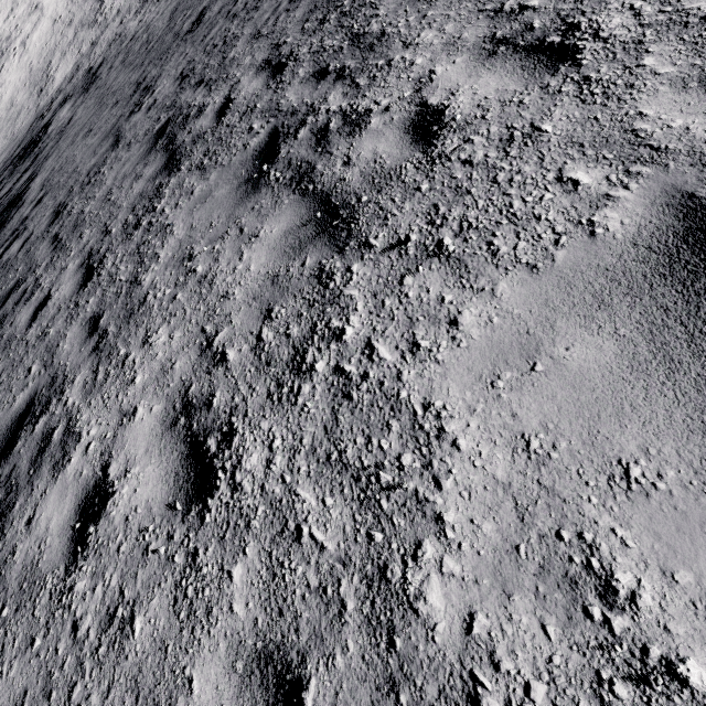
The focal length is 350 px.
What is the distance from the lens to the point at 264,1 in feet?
25.2

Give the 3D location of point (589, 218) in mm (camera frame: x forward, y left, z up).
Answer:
(2021, -1355, 768)

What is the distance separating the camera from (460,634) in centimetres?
144

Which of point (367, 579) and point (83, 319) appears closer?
point (367, 579)

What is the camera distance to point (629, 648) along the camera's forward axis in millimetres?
1244

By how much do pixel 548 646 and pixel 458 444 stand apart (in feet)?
2.66

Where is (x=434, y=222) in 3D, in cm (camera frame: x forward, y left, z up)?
(250, -57, 93)

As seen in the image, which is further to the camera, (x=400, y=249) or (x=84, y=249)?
(x=84, y=249)

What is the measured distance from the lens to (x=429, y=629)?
1.49 metres

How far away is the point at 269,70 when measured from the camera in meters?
5.43

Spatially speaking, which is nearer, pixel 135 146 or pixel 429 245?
pixel 429 245

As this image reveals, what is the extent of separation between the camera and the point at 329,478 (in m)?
1.99

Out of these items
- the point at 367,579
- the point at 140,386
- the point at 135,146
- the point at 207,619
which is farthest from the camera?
the point at 135,146

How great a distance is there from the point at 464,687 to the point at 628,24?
13.8ft

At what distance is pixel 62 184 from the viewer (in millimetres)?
8875

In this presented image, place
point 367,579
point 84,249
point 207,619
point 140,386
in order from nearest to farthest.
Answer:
point 367,579
point 207,619
point 140,386
point 84,249

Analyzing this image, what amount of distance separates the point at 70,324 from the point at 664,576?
5.73 meters

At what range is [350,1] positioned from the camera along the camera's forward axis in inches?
204

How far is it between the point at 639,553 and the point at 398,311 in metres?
1.61

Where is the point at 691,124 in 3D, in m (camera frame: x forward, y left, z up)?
(2.02, -1.94, 1.31)

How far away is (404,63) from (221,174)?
2433 mm

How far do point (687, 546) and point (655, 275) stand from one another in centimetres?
121

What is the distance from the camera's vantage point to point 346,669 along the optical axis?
1547mm
